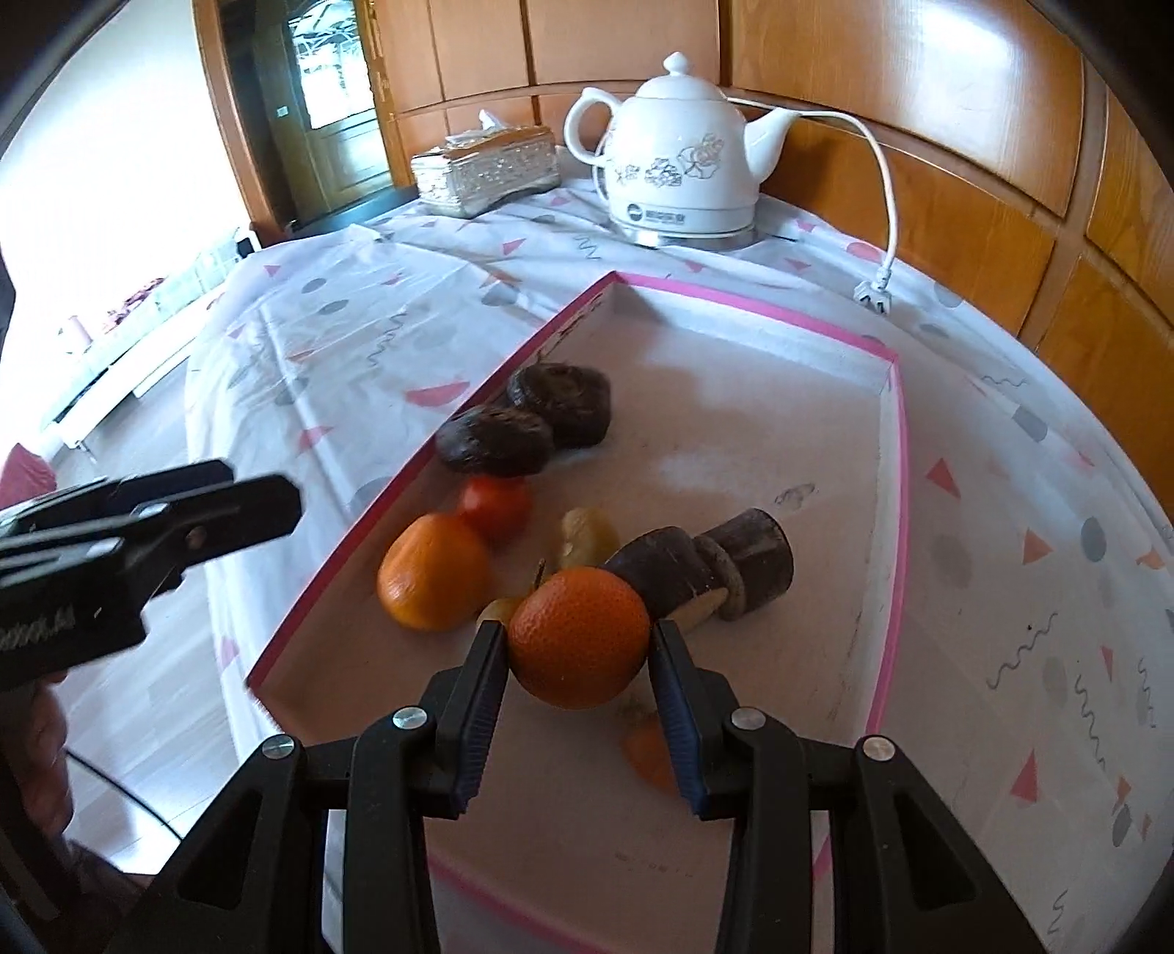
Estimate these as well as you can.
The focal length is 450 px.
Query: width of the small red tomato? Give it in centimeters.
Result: 2.7
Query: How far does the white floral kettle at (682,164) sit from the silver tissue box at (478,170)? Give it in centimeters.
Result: 28.6
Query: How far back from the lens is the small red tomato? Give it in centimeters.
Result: 16.4
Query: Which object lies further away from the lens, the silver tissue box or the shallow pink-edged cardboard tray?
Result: silver tissue box
